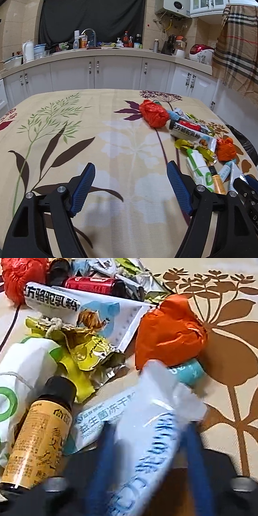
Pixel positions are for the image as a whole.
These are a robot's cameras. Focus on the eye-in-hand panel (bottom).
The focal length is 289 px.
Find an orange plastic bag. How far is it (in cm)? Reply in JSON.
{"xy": [171, 333], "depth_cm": 15.8}
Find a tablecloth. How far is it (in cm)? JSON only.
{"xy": [243, 384], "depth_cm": 17.2}
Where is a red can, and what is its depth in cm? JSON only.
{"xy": [94, 285], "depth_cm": 22.9}
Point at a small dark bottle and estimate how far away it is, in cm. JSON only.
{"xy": [60, 263], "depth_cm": 28.3}
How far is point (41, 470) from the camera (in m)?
0.114
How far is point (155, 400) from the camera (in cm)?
12.2
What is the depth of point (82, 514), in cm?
6.9
